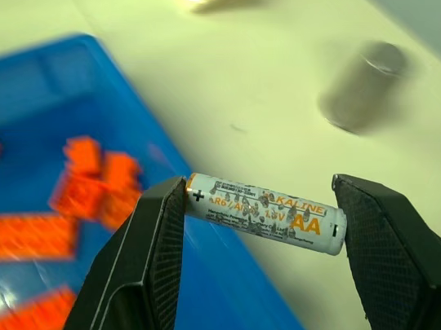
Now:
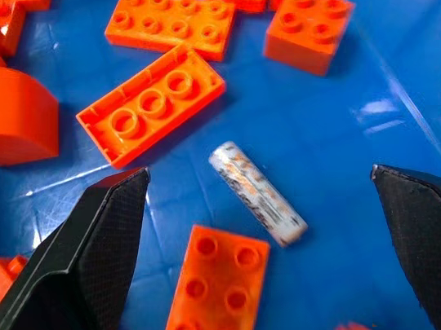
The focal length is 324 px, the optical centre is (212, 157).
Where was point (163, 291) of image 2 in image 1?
out of view
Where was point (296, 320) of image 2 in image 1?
out of view
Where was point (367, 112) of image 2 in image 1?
hidden
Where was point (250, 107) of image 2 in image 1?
hidden
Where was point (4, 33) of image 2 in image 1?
out of view
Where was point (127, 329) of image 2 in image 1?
out of view
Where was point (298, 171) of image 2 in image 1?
hidden
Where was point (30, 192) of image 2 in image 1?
out of view
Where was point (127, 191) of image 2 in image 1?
on the gripper
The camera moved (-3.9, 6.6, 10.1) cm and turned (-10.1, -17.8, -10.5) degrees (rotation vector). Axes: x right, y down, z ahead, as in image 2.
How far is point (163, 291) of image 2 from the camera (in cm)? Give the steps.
Match in image 1: out of view, so can't triangulate
Estimated depth ≈ 12.2 cm
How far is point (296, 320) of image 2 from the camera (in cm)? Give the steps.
Match in image 1: out of view, so can't triangulate
Estimated depth ≈ 11.8 cm
